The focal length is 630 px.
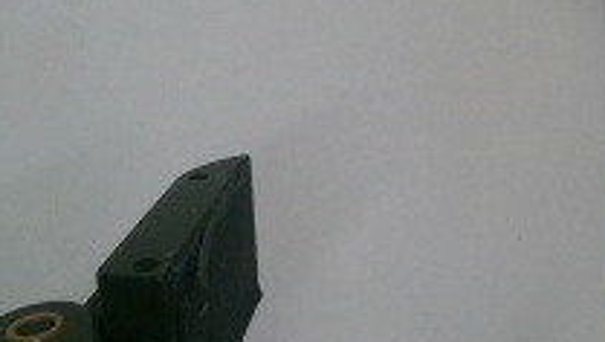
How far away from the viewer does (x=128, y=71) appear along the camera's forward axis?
0.178 meters

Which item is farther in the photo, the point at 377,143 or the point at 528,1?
the point at 528,1

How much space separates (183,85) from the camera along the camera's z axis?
0.594ft

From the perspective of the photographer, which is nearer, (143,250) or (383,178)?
(143,250)

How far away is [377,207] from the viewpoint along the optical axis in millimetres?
183

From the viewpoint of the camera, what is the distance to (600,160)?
228 millimetres

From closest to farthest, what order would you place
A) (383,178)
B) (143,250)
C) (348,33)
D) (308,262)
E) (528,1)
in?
(143,250)
(308,262)
(383,178)
(348,33)
(528,1)

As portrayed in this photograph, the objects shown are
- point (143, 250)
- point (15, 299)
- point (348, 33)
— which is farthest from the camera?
point (348, 33)

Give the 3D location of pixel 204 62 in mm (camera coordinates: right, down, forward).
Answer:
(-28, -31, 188)

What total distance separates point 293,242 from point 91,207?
0.166ft

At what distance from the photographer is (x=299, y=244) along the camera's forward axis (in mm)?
169

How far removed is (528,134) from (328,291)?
0.104 metres

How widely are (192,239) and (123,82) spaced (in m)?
0.107

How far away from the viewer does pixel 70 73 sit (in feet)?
0.563

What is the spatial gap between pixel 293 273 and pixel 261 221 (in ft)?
0.054

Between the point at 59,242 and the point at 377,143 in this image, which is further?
the point at 377,143

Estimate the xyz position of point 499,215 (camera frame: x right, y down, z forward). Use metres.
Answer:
(0.064, 0.015, 0.197)

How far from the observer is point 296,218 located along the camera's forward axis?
172mm

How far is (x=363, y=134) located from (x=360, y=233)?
34 millimetres

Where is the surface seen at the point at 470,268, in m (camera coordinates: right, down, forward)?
(0.051, 0.029, 0.184)

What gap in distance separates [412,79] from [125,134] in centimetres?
9.8

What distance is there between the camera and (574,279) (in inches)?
7.68

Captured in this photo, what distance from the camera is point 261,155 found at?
0.587ft
